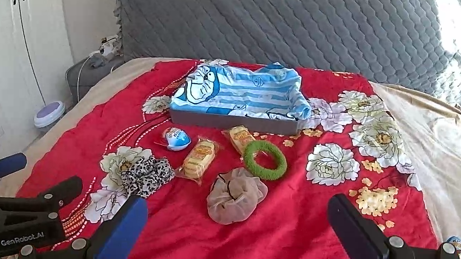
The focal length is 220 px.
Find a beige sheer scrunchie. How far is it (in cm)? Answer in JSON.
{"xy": [238, 191], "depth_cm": 31.0}
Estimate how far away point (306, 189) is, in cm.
35.1
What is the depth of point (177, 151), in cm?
44.0
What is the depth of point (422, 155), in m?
0.410
